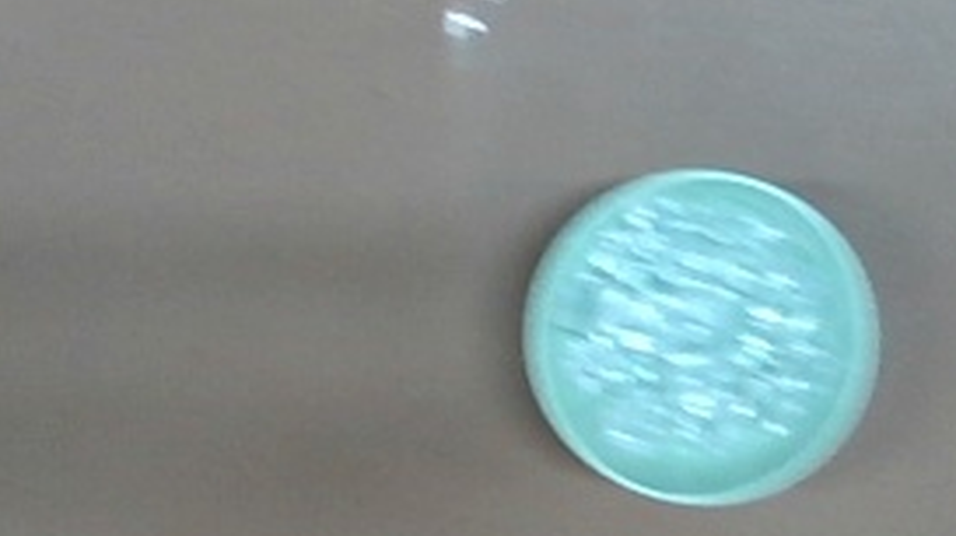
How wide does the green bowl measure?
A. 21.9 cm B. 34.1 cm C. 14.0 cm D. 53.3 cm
C.
